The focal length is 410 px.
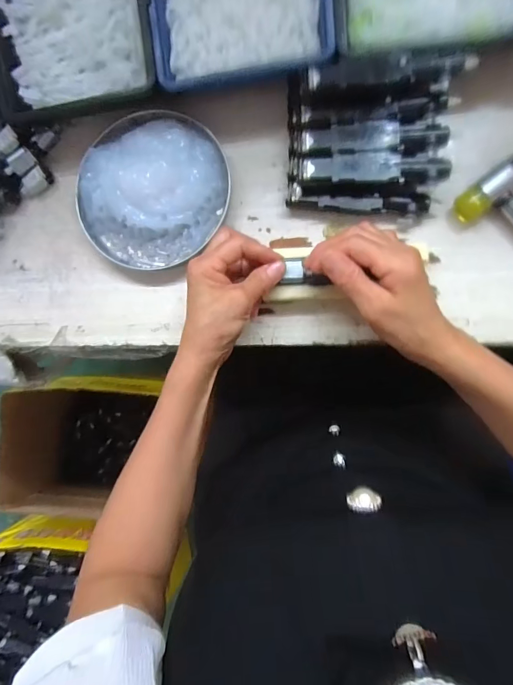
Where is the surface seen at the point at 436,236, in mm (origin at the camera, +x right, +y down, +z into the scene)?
(159, -93, 358)

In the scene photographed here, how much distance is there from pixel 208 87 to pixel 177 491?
1.121 feet

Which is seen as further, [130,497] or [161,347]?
[161,347]

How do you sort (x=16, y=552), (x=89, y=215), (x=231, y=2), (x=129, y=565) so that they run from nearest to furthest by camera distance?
(x=129, y=565), (x=231, y=2), (x=89, y=215), (x=16, y=552)

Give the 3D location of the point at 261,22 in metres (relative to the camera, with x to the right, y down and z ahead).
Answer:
(0.004, -0.260, 0.329)

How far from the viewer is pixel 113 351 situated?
403 millimetres

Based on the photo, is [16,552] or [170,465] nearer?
[170,465]

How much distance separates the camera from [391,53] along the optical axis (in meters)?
0.311

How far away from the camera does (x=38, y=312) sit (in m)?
0.403

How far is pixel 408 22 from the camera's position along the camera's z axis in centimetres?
31.4

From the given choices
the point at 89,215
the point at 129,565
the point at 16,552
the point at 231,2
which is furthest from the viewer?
the point at 16,552

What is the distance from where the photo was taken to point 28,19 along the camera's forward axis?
1.178 feet

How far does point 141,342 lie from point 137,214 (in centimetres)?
11.9

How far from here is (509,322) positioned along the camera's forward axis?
34.7cm

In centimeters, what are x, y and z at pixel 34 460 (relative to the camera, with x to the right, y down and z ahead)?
(-41.5, 22.0, 75.6)

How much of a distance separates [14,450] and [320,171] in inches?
27.05

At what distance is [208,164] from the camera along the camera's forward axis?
0.371 metres

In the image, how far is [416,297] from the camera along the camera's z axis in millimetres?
276

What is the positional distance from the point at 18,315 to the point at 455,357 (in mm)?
399

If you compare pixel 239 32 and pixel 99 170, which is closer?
pixel 239 32

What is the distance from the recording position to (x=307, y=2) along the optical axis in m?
0.320

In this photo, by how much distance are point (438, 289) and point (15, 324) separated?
1.341 feet

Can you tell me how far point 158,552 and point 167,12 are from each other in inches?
17.11
